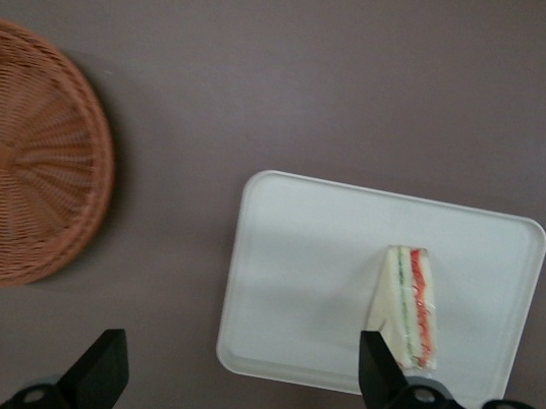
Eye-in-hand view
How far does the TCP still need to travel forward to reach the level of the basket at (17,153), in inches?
approximately 12.6 inches
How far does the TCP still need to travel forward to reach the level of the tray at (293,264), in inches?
approximately 12.7 inches
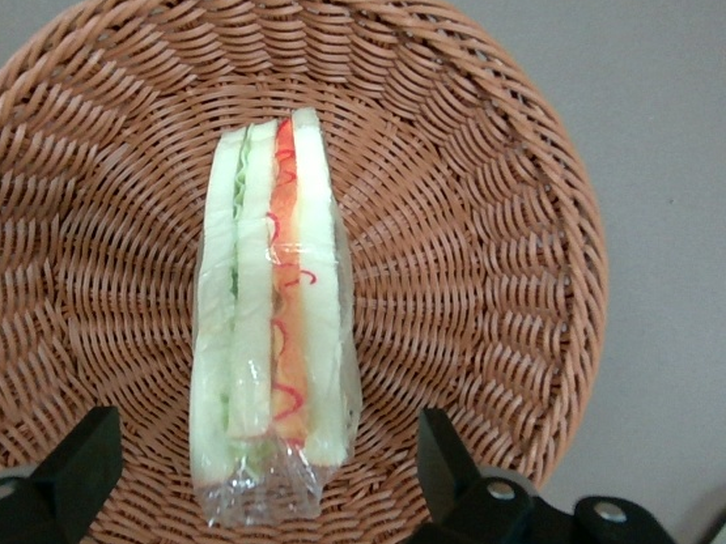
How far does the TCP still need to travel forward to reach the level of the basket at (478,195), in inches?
approximately 3.6 inches
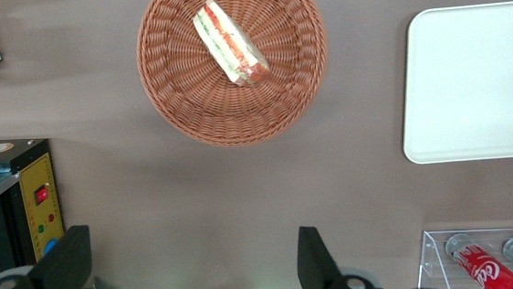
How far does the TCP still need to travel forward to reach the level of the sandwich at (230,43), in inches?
approximately 13.9 inches
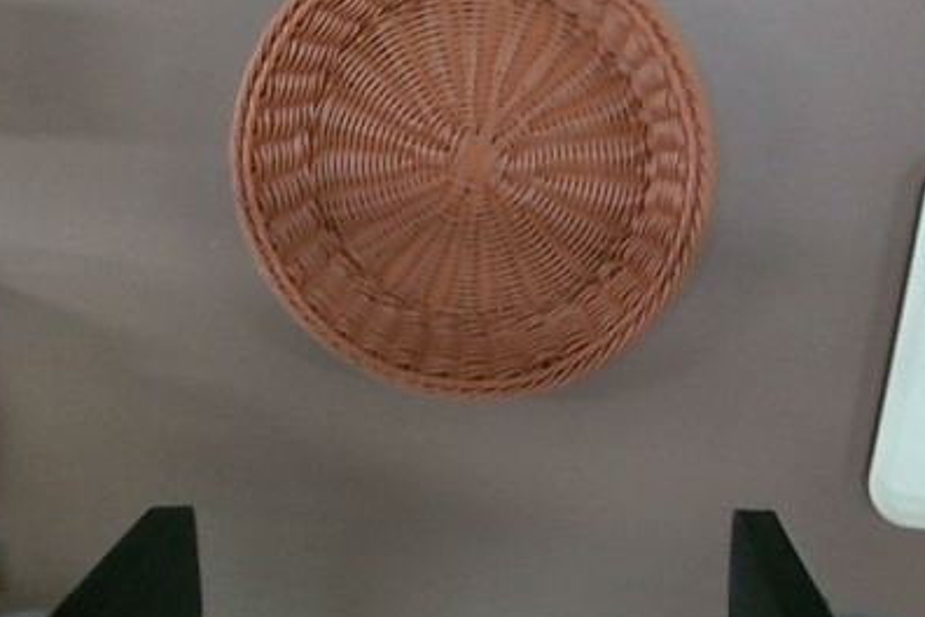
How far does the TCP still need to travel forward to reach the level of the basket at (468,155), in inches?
approximately 17.1 inches
